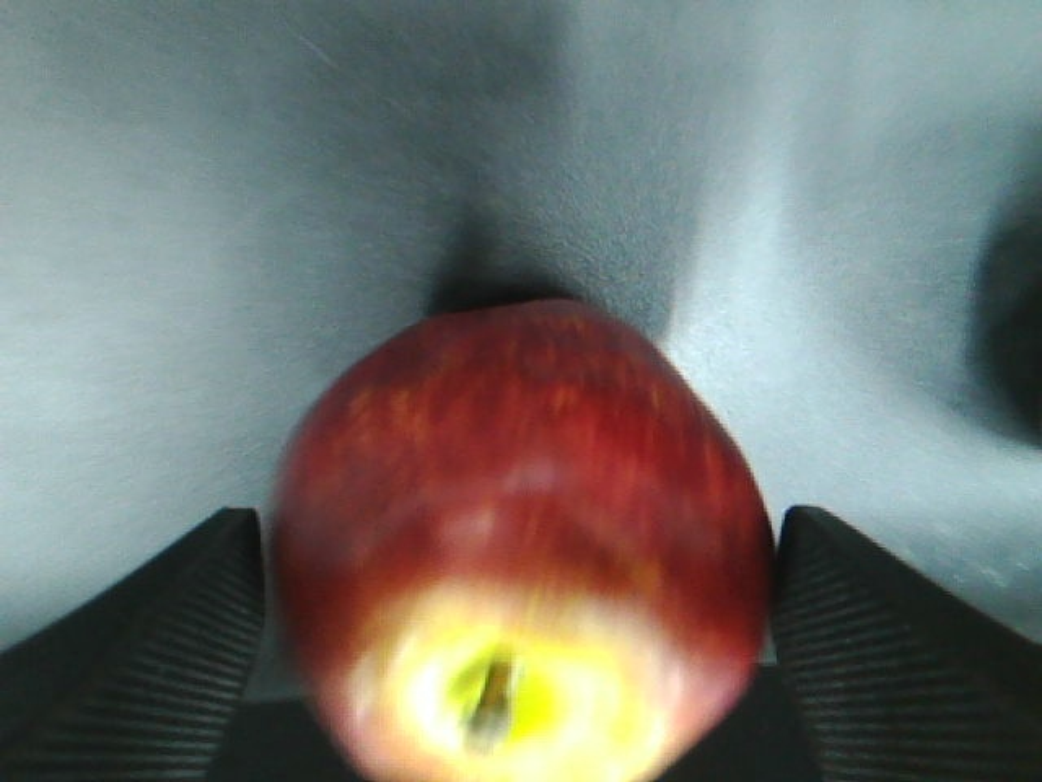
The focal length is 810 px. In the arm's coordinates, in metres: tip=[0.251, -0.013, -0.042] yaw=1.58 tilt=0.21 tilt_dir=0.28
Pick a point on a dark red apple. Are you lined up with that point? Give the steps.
Dark red apple: at (521, 540)
Where the gripper would land: (519, 570)
Gap right in the picture: about -0.002 m
Gap up in the picture: about 0.022 m
Picture right, in the arm's axes = (cos(yaw), sin(yaw)) = (cos(1.58), sin(1.58)) = (-0.009, 1.000)
Picture up, in the arm's axes = (-sin(yaw), cos(yaw)) = (-1.000, -0.009)
Move = gap right * picture right + gap up * picture up = -0.002 * (-0.009, 1.000) + 0.022 * (-1.000, -0.009) = (-0.022, -0.002) m
Goal = tip + move = (0.251, -0.013) + (-0.022, -0.002) = (0.229, -0.015) m
Length of the move = sqrt((-0.022)^2 + (-0.002)^2) = 0.022 m
Lined up (within 0.02 m)? 0.022 >= 0.02, so no
